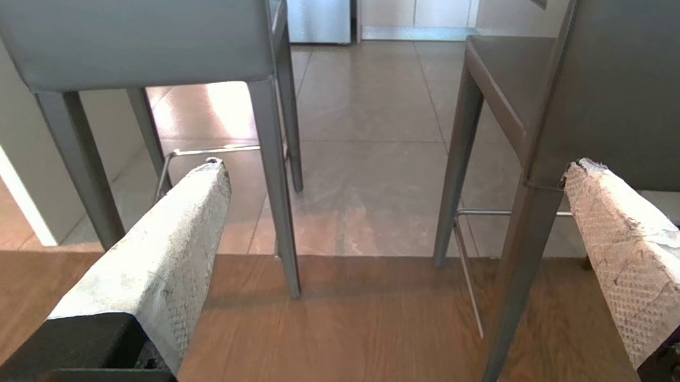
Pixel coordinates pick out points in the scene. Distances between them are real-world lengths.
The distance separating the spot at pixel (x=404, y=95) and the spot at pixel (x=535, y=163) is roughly 1.49 m.
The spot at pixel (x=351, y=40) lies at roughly 2.44 m from the camera.
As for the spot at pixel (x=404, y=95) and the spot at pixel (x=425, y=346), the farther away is the spot at pixel (x=404, y=95).
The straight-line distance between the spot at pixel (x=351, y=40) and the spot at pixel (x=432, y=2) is 0.51 m.
